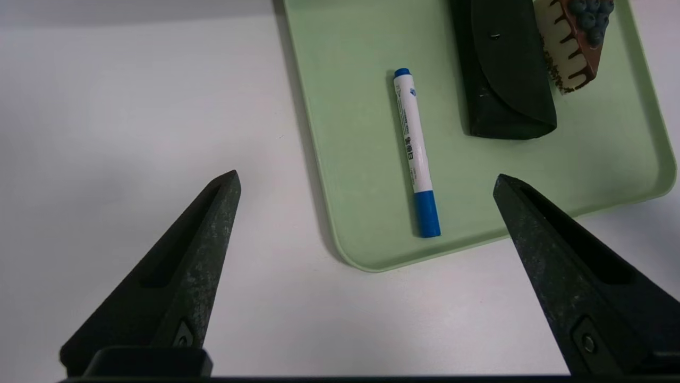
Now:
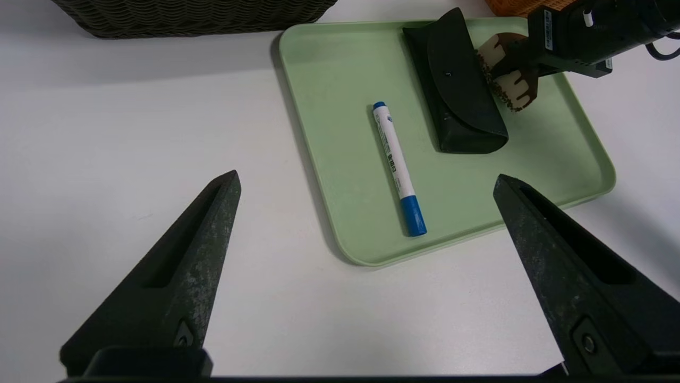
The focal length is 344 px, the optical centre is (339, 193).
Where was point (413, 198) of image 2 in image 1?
[430, 193]
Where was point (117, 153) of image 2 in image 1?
[76, 118]
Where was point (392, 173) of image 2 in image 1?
[408, 161]
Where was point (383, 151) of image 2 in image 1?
[400, 132]
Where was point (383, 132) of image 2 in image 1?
[403, 108]
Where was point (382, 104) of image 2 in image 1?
[406, 72]
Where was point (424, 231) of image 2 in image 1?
[437, 232]
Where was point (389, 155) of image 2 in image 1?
[406, 138]
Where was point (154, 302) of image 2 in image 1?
on the gripper
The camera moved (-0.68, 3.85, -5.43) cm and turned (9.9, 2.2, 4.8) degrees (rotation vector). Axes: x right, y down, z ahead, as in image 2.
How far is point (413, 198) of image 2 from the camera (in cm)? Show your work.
In image 1: (430, 193)
Lens distortion: small
With the camera's turn undone = (430, 193) rotated by (-9.9, -2.2, -4.8) degrees = (419, 246)
Shift in y = 246 - 198 = 48 px
Pixels from centre = 246 - 193 = 53 px
Depth = (focal length * move down - pixels from centre * move ahead) / shift = (344 * 3.85 - 53 * (-5.43)) / 48 = (1324.4 - (-287.79)) / 48 = 1612.19 / 48 = 33.6 cm
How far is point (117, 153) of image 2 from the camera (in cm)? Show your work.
In image 1: (76, 118)
Lens distortion: small
With the camera's turn undone = (76, 118) rotated by (-9.9, -2.2, -4.8) degrees = (56, 200)
Shift in x = 56 - 117 = -61 px
Pixels from centre = 56 - 339 = -283 px
Depth = (focal length * move right - pixels from centre * move ahead) / shift = (344 * (-0.68) - (-283) * (-5.43)) / (-61) = (-233.92 - 1536.69) / (-61) = -1770.61 / (-61) = 29.0 cm
